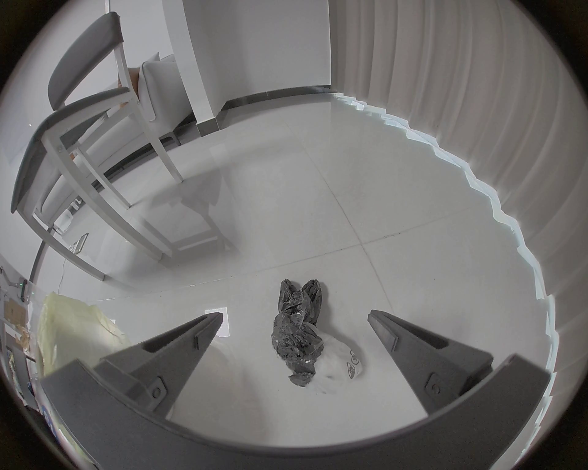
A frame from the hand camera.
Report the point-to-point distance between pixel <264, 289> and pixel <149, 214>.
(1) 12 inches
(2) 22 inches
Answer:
(2) 22 inches
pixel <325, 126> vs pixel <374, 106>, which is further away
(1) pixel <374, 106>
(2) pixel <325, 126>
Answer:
(1) pixel <374, 106>
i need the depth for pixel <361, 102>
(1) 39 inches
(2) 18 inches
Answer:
(1) 39 inches
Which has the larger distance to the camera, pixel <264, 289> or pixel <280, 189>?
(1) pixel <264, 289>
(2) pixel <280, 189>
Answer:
(2) pixel <280, 189>
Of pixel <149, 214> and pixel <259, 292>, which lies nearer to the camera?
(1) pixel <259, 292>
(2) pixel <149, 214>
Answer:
(1) pixel <259, 292>
